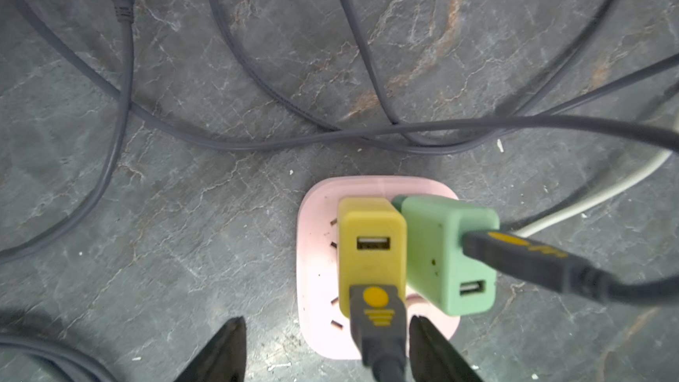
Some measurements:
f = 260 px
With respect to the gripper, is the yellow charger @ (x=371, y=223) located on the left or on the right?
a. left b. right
b
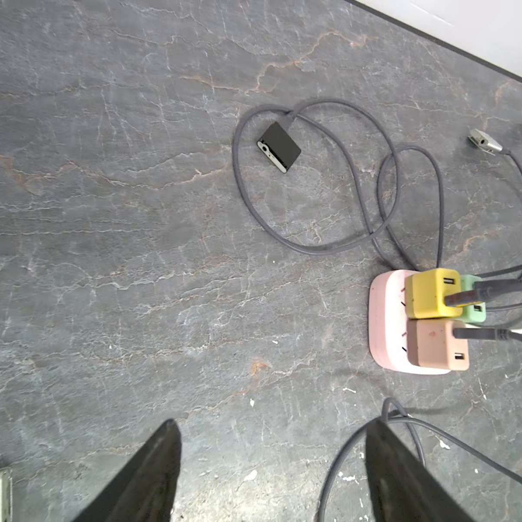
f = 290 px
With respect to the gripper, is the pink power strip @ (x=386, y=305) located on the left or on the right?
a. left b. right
b
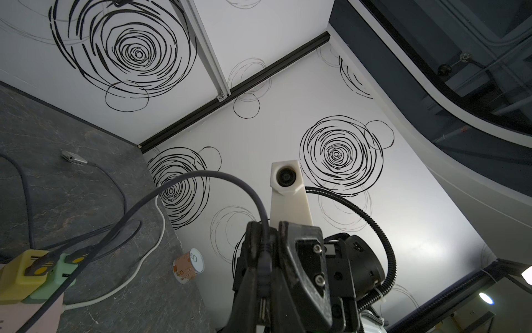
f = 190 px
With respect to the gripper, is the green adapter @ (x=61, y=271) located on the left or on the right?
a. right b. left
b
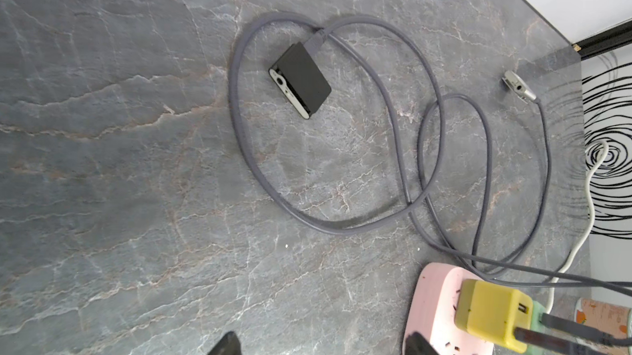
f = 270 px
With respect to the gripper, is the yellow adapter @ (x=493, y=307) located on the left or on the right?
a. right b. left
a
